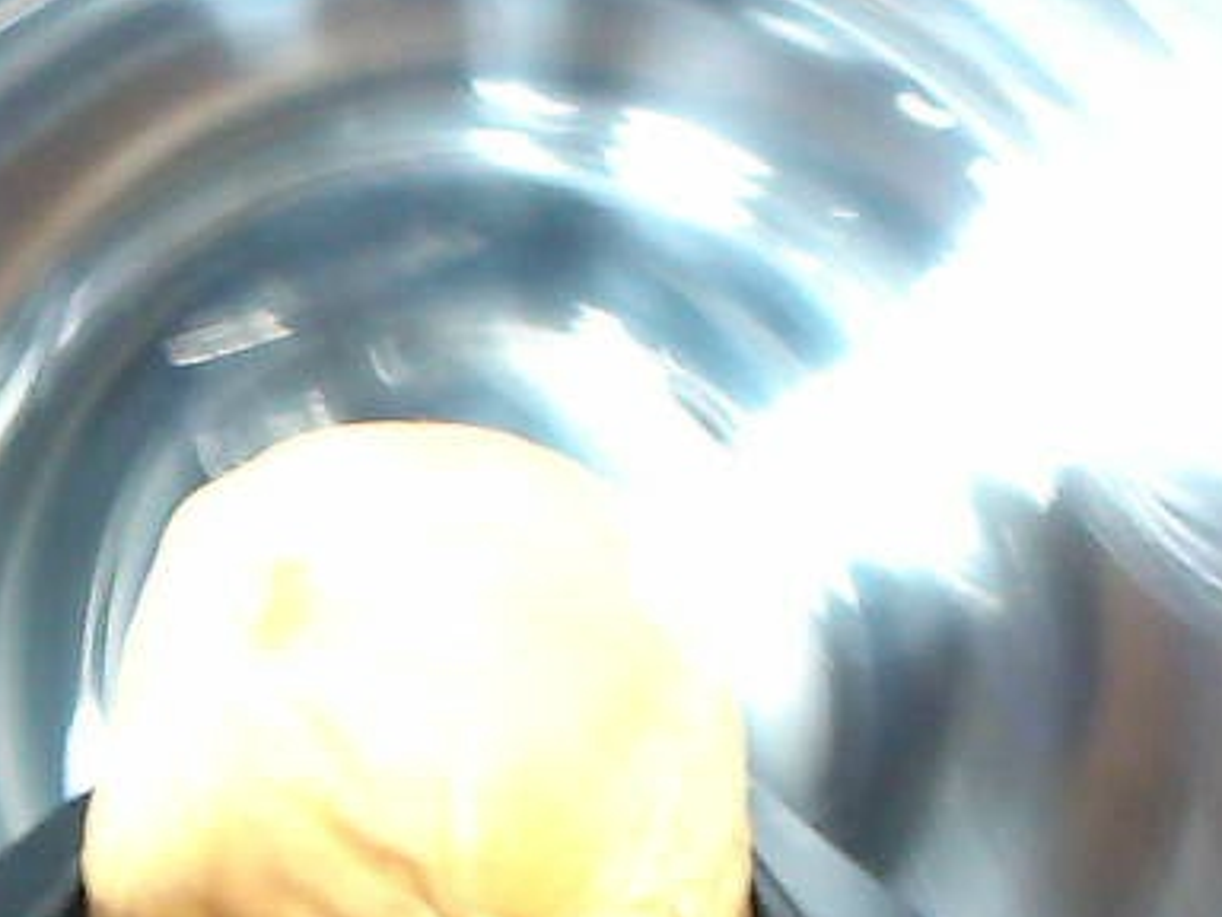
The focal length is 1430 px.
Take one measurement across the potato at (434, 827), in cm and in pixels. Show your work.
True span ~ 4.7 cm
Edges: (87, 827), (749, 827)
Span in pixels = 749 - 87 = 662 px
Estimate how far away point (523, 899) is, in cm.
9.2
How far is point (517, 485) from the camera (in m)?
0.111
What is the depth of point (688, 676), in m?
0.106
